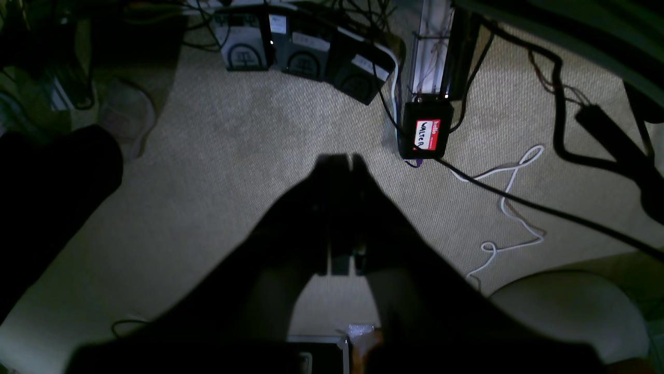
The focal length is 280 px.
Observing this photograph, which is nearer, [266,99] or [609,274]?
[266,99]

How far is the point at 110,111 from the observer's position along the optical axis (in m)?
0.66

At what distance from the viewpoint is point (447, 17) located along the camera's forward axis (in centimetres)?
51.5

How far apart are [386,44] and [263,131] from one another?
36.4 cm

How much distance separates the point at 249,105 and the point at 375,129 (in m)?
0.32

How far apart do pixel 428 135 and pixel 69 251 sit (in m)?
1.34

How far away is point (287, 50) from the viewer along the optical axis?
0.59 m

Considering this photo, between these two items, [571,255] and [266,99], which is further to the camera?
[571,255]

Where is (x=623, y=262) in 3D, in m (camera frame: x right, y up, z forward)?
(1.157, -0.292, 1.121)

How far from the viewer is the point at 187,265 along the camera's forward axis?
1.11 meters

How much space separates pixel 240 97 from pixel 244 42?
0.14 meters

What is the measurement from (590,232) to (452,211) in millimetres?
552

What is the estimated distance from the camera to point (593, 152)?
81.1 centimetres

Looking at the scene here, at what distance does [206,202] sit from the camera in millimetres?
900

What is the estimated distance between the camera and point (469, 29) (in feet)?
1.74

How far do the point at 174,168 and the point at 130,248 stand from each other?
46.8 centimetres

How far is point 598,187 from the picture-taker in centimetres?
89.2

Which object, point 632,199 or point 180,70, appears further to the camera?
point 632,199

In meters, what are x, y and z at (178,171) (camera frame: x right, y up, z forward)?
(-0.463, 0.053, 0.820)

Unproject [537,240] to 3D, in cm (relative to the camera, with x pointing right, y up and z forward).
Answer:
(75.2, -18.9, 105.5)

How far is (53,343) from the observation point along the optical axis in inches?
61.65
